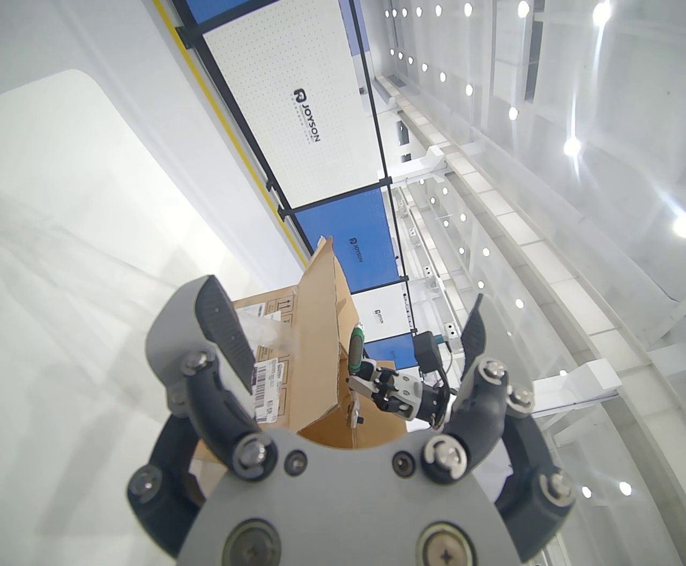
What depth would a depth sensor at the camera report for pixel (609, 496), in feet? Pixel (609, 496) sits about 12.2 ft away.
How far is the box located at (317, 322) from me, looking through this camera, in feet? Looks like 1.0 ft.
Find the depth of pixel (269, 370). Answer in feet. Roughly 1.1 ft from the viewpoint.
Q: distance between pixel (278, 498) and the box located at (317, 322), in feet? I'd say 0.9 ft.
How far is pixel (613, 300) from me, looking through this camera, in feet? About 12.4 ft from the camera.
